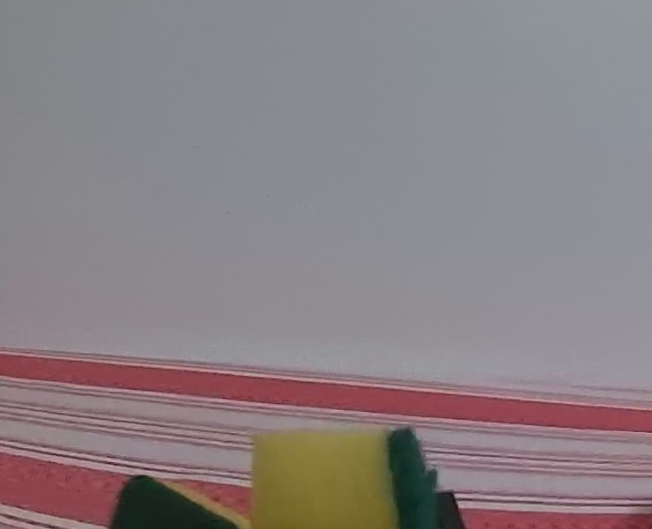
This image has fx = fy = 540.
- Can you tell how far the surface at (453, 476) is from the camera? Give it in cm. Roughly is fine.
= 33
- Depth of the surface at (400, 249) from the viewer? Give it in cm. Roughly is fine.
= 47
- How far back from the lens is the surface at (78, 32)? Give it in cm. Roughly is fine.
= 44
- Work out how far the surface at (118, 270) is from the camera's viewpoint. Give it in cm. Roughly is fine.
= 48
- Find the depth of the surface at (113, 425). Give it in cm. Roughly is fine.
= 36
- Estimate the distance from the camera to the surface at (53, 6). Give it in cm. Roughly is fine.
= 43
